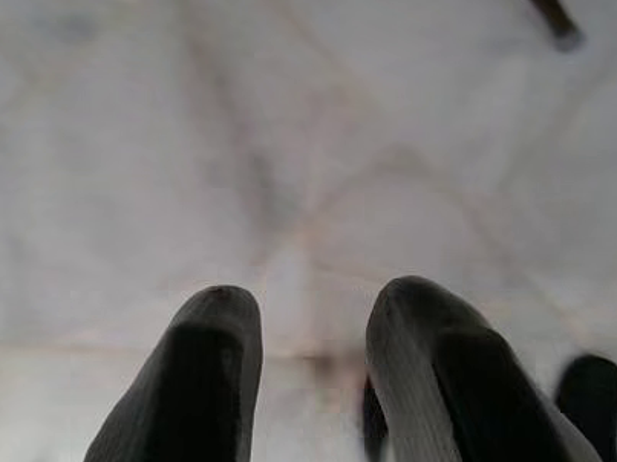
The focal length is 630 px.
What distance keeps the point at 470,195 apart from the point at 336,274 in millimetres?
159

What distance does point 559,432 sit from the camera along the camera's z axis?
0.212 ft

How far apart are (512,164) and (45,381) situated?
0.526 metres

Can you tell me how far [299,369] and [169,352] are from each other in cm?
56.0

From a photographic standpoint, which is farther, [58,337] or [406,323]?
[58,337]

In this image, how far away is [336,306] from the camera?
0.629 metres

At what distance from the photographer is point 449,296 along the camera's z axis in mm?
90

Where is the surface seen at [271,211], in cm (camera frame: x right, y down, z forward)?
(-3.8, -2.0, 63.5)

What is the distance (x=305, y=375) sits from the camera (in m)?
0.621

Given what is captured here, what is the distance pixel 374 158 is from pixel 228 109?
0.158 meters

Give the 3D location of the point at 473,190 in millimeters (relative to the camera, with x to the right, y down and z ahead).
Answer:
(168, -41, 643)

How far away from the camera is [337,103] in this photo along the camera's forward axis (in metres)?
0.646

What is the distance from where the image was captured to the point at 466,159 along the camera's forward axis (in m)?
0.646

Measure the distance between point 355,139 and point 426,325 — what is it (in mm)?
575

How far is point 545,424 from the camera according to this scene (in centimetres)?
6.4

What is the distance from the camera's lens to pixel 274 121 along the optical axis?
25.28 inches

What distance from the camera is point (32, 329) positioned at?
610mm

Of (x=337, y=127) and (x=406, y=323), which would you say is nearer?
(x=406, y=323)

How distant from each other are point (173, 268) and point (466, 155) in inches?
12.60

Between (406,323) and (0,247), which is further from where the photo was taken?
(0,247)

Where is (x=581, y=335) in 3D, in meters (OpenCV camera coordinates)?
(0.274, 0.106, 0.634)
